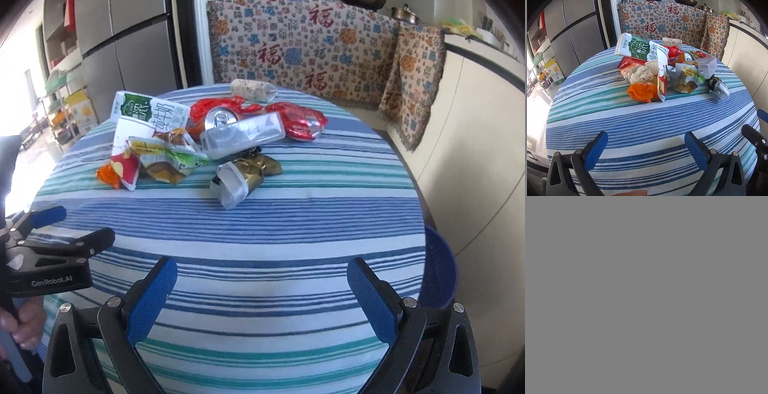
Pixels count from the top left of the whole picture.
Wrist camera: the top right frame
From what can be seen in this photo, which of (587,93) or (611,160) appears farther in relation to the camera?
(587,93)

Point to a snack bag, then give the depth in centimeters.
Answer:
[689, 78], 12.9 centimeters

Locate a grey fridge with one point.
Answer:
(576, 30)

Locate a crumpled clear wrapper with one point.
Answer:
(719, 89)

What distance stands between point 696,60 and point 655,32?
0.86 meters

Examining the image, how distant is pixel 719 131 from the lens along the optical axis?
4.51 inches

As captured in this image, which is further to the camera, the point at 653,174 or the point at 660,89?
the point at 660,89

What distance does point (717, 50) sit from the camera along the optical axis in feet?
2.09

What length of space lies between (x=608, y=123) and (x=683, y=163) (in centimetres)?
12.4

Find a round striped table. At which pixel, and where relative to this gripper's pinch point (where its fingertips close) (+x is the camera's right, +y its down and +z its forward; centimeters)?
[632,128], offset (-1.9, 0.0, -0.1)

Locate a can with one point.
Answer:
(689, 56)

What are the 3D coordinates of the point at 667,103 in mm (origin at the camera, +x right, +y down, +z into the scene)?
(36, 0, 154)

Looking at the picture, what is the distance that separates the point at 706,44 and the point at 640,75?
1144 millimetres

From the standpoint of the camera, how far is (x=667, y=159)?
0.330ft

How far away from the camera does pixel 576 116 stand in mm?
144

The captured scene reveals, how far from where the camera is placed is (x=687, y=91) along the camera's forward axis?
0.16 m

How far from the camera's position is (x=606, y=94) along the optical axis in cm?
17.4

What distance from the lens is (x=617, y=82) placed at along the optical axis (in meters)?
0.20

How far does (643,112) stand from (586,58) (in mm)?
1176

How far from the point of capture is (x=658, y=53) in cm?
11.6

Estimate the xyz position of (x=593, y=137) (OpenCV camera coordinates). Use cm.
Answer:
(-8.3, 5.2, 12.1)

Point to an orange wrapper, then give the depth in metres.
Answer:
[641,92], 0.140 metres

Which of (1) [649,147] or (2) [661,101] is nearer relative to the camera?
(1) [649,147]
